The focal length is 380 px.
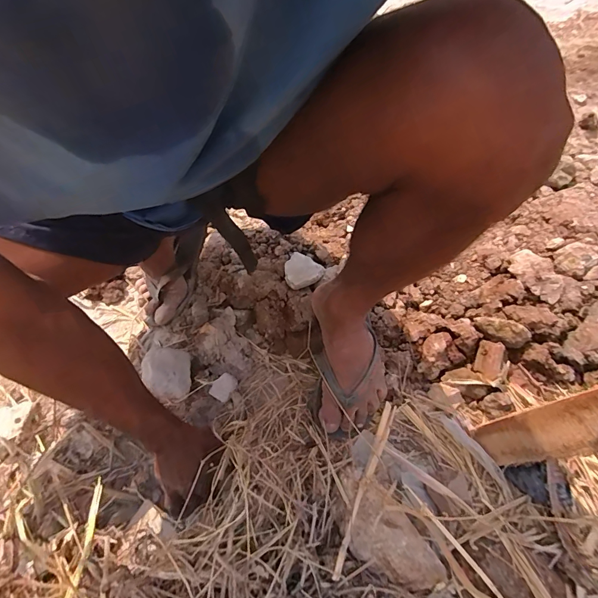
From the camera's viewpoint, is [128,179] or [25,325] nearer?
[128,179]

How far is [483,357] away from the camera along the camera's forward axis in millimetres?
601

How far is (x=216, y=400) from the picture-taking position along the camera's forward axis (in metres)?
0.628

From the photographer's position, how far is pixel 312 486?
1.754 ft

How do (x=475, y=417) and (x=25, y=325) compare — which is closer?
(x=25, y=325)

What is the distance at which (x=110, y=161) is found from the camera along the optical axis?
0.222 m

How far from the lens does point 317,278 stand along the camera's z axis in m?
0.666

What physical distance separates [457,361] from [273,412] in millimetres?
300

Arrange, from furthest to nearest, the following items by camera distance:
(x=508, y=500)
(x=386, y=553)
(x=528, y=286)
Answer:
(x=528, y=286)
(x=508, y=500)
(x=386, y=553)

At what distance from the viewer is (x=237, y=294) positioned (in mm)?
674

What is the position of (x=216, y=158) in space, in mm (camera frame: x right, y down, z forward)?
(-68, -116, 303)

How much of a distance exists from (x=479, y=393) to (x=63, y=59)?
0.636 metres

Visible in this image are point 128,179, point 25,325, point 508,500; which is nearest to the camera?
point 128,179

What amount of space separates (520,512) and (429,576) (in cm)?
16.8

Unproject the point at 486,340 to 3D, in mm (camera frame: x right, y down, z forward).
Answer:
(292, 63, 603)

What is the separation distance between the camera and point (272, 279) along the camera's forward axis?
68.1 cm

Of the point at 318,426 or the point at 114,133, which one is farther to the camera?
the point at 318,426

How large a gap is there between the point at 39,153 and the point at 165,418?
1.216ft

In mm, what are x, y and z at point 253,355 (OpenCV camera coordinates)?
(-78, 95, 652)

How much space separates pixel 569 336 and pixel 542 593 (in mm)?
348

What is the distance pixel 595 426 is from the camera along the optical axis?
39.0cm

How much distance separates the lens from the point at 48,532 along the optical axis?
513mm

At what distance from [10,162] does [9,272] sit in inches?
5.49
